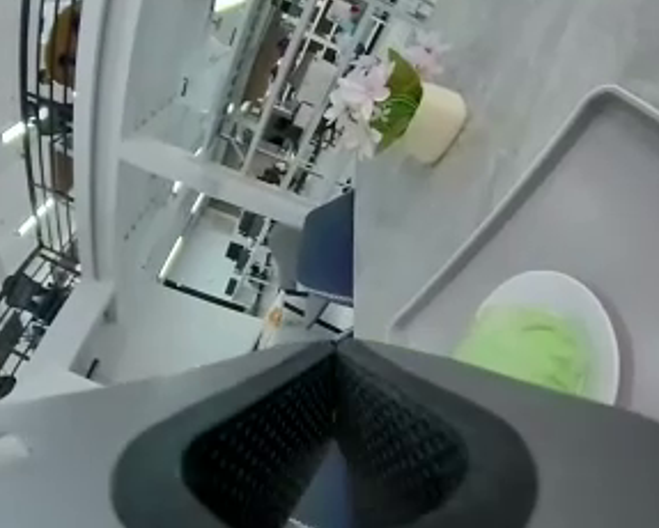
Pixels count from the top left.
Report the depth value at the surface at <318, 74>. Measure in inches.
100.7 in.
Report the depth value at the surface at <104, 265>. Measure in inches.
173.1 in.
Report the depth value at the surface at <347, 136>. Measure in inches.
20.7 in.
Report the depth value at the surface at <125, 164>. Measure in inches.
134.0 in.
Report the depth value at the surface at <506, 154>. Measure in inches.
15.3 in.
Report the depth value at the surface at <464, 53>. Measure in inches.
21.5 in.
